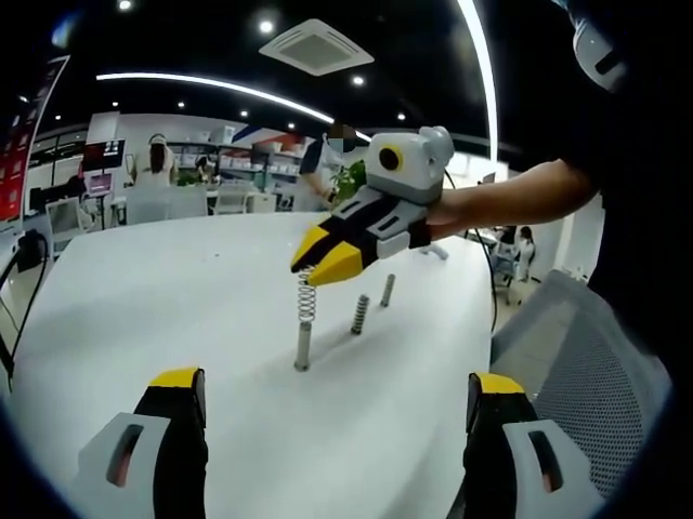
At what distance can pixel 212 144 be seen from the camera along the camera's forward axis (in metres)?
3.883

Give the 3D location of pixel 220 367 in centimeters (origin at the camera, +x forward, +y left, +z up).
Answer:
(19.8, 12.6, -10.3)

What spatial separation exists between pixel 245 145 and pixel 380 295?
541.8 cm

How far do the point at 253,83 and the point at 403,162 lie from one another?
4.839 meters

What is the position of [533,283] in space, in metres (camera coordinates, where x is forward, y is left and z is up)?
(3.851, -4.317, -0.354)

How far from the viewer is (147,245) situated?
1.569 ft

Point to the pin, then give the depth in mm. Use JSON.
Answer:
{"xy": [303, 348], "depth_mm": 215}

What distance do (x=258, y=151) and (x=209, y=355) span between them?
13.528 ft

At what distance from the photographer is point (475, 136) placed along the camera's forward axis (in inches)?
146.27

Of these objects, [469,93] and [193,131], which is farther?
[193,131]

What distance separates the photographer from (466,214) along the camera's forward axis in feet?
0.784

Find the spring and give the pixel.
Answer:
(305, 296)

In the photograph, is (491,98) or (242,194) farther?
(242,194)

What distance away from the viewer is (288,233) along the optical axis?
0.838 meters

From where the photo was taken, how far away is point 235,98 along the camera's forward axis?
366.3cm

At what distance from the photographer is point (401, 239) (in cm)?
19.6

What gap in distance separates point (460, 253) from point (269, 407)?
42.33 inches

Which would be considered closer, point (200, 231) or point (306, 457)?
point (306, 457)

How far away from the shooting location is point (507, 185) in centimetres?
22.9
